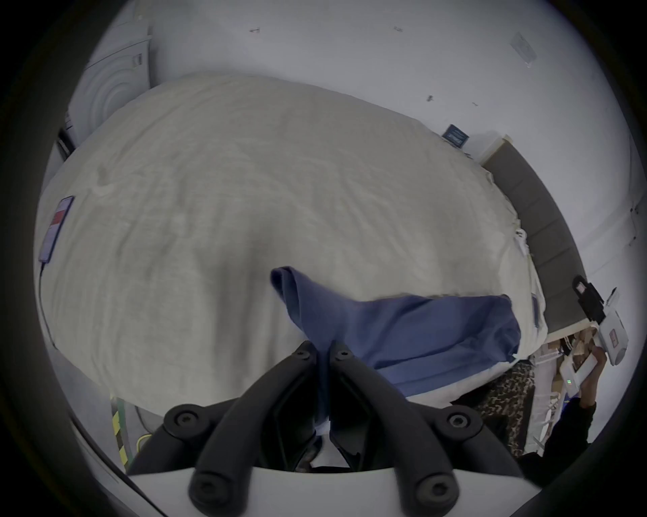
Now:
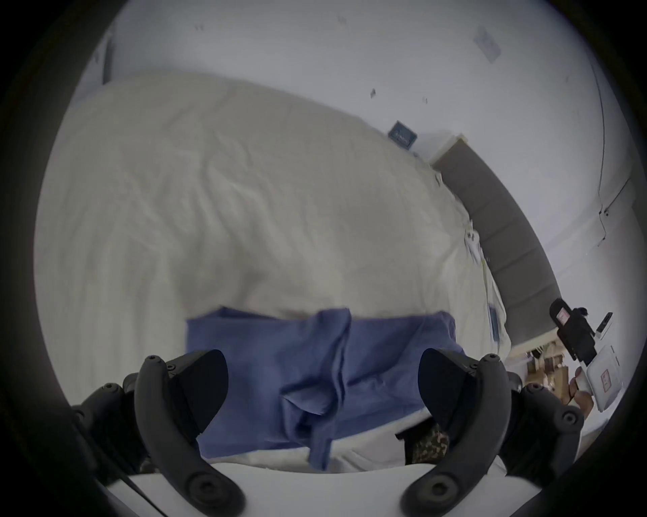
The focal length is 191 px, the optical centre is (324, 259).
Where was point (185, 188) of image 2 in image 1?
[334, 195]
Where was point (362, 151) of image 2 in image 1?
[433, 159]
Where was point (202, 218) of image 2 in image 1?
[358, 222]
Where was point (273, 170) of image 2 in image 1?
[388, 182]
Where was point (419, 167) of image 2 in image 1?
[473, 169]
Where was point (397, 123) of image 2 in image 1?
[451, 126]
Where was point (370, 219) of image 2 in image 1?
[454, 223]
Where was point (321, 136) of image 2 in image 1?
[403, 146]
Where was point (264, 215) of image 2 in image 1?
[396, 221]
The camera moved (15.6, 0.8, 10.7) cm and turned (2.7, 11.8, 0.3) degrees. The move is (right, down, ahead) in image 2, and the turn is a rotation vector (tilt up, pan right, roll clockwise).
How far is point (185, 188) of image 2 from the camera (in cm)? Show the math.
In image 1: (334, 195)
Lens distortion: too large to triangulate
Depth by eye: about 22.3 cm
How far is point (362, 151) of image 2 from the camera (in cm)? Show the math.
In image 1: (433, 159)
Lens distortion: too large to triangulate
Depth by eye: about 56.2 cm
